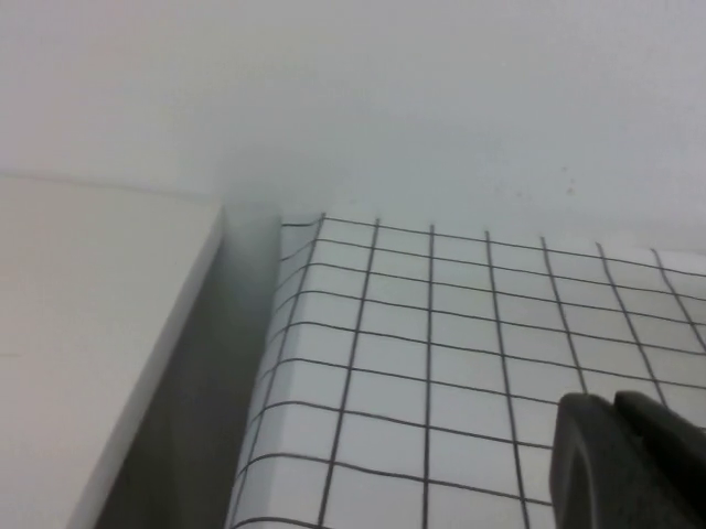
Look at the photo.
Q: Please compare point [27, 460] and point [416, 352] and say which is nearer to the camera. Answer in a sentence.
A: Point [27, 460] is nearer the lens.
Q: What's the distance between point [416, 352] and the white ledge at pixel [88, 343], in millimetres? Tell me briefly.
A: Roughly 202 mm.
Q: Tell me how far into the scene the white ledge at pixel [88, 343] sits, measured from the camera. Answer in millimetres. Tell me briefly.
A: 402 mm or so.
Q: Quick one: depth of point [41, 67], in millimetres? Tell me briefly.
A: Somewhere near 532 mm.
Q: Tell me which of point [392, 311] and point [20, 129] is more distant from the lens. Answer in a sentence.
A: Point [20, 129], it's more distant.
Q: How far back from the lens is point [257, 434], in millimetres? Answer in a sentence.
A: Its depth is about 362 mm.
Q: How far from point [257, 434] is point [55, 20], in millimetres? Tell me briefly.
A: Best guess: 363 mm.
